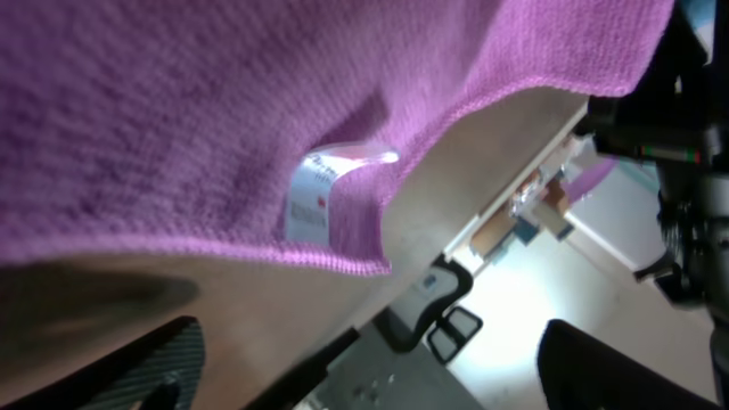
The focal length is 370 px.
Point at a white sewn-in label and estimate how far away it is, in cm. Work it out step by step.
Position in the image: (330, 161)
Edge pixels: (286, 238), (362, 143)
Apparent size = sqrt((362 - 286)^2 + (238 - 143)^2) = 122 px
Physical size ≈ 2.8 cm
Distance from the camera = focal length * physical size / apparent size = 370 * 2.8 / 122 = 8.5 cm
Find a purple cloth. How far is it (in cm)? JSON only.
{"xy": [173, 98], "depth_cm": 4.8}
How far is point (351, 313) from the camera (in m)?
0.42
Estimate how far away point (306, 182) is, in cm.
9.0
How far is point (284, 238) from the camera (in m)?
0.08
